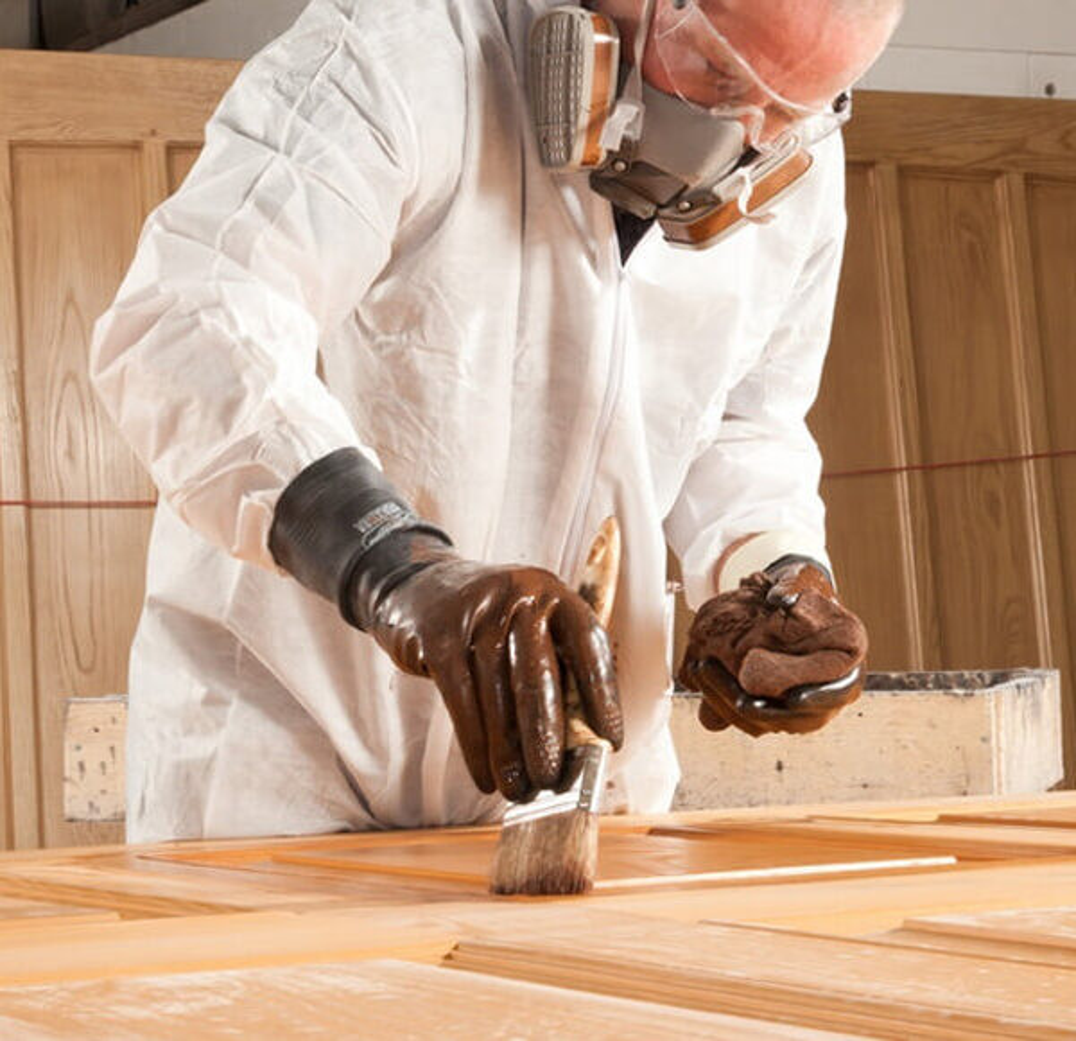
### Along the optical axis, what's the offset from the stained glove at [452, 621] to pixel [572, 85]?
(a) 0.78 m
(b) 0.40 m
b

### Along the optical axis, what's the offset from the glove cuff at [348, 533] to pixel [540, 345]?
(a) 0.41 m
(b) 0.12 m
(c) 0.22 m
a

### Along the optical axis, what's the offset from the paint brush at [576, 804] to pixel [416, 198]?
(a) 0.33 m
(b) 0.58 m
b

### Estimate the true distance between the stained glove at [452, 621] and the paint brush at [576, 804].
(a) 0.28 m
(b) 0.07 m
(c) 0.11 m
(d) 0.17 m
d

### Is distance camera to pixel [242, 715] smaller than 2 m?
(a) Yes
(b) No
b

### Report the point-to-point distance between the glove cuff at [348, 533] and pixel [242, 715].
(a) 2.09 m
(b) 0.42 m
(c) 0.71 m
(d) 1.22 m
b

